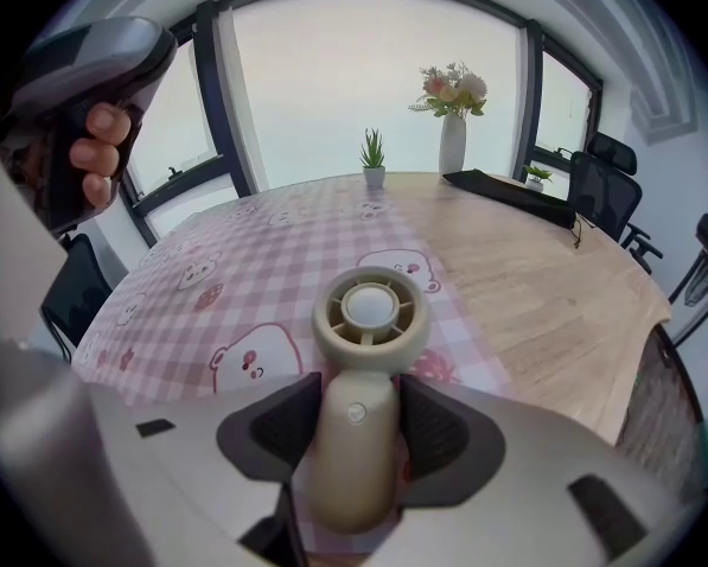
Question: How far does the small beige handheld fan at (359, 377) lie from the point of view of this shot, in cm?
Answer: Around 8.4cm

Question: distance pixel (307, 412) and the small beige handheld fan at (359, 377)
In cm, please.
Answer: Around 3.2cm

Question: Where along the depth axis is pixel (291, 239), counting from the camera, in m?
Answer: Around 0.262m

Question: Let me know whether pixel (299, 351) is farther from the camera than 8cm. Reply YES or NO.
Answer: YES

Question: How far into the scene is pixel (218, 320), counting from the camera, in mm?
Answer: Around 159mm

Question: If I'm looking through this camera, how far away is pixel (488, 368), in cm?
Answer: Around 10.0cm

